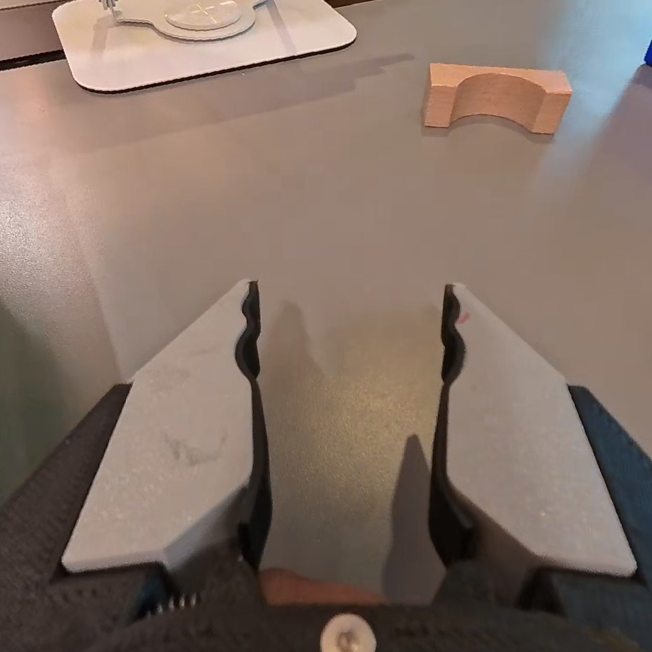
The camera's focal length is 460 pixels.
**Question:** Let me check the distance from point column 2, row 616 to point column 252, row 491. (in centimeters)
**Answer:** 3.2 cm.

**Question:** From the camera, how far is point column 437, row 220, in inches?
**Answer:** 10.1 in.

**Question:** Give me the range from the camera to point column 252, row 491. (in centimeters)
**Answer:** 7.2 cm.

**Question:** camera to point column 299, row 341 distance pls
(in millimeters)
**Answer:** 209 mm.

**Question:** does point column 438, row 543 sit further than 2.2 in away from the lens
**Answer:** Yes.

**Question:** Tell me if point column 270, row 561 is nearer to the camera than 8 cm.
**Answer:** No.

